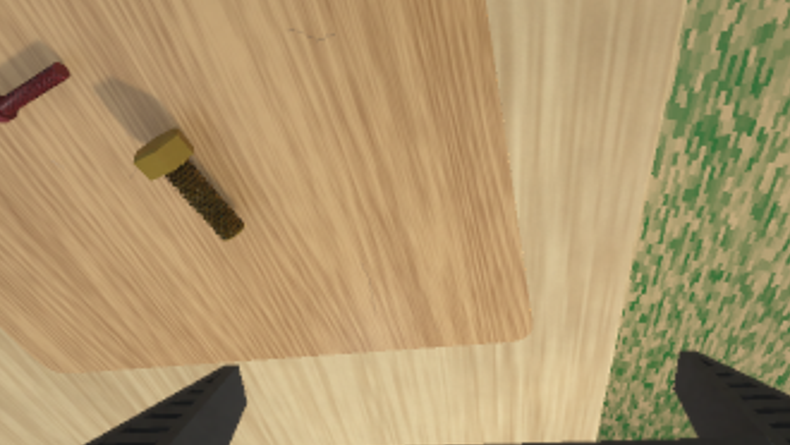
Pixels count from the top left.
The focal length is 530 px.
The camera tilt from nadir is 38 deg.
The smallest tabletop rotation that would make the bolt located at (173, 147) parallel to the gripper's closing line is 67 deg.
